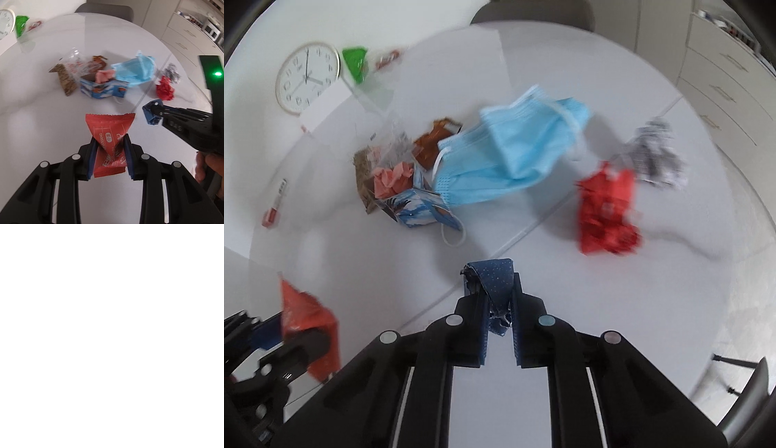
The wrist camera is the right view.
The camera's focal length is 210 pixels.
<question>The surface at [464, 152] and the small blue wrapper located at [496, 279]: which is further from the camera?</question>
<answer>the surface at [464, 152]</answer>
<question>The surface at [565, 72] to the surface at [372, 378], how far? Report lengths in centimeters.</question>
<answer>about 39.5 centimeters</answer>
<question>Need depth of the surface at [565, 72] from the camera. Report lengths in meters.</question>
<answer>about 0.263 meters</answer>
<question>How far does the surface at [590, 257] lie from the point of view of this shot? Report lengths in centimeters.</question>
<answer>about 15.7 centimeters</answer>
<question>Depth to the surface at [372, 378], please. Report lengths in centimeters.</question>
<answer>about 4.2 centimeters</answer>
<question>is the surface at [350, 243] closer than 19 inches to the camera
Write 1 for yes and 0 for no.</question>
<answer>1</answer>
